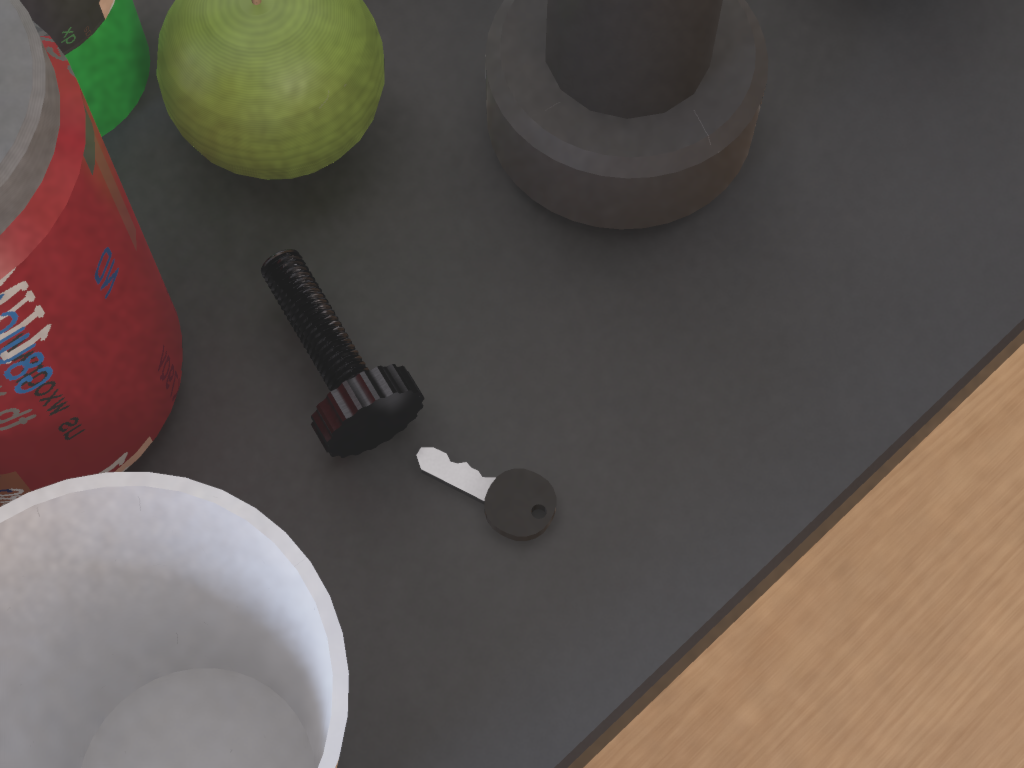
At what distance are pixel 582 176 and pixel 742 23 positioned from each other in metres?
0.064

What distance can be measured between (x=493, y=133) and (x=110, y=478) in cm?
17.6

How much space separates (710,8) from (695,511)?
0.420ft

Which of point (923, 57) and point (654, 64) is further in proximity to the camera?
point (923, 57)

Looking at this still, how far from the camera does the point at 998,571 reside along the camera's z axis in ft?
3.408

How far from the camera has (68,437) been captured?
1.228ft

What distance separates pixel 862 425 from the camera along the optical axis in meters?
0.419

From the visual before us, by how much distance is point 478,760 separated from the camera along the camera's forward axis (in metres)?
0.383

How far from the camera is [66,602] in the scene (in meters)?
0.340

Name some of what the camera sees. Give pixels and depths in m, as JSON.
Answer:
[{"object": "bolt", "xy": [355, 390], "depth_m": 0.392}]

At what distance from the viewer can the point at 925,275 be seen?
43.8 cm

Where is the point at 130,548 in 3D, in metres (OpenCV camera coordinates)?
(-0.081, 0.035, 0.331)

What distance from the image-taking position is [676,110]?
419 mm

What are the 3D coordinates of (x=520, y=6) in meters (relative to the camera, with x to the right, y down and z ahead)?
(0.002, -0.104, 0.433)

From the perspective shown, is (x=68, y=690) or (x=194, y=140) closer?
(x=68, y=690)

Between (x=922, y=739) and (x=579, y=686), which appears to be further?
(x=922, y=739)

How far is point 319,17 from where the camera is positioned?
1.338ft

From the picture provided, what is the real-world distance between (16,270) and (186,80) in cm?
11.3
